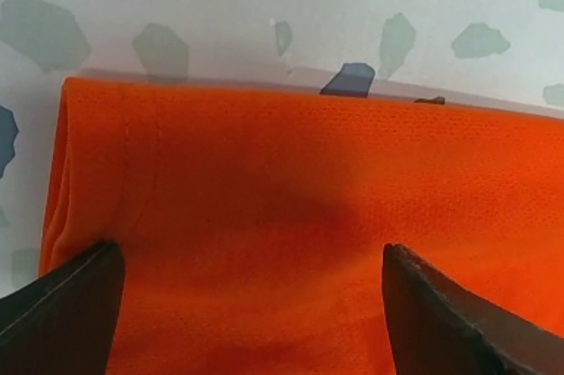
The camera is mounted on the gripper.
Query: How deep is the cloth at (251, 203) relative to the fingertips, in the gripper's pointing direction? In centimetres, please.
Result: About 1.0 centimetres.
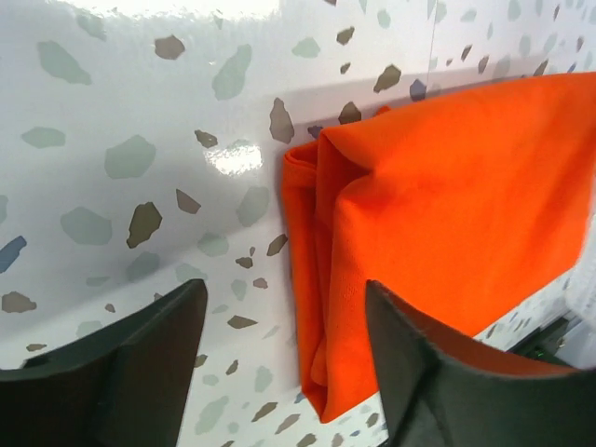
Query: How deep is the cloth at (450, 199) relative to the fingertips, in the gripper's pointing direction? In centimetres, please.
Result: About 5.3 centimetres.
